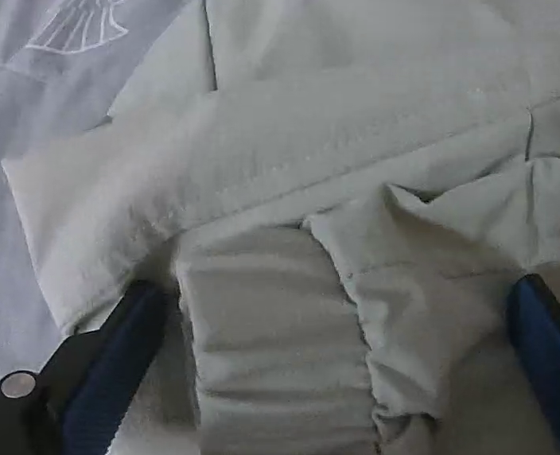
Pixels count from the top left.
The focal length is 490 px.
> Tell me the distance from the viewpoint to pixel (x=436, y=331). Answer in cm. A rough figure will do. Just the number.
9
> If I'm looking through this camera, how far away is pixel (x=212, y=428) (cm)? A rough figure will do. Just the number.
9
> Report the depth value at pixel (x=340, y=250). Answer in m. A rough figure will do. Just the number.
0.10
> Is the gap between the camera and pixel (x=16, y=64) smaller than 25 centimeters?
Yes
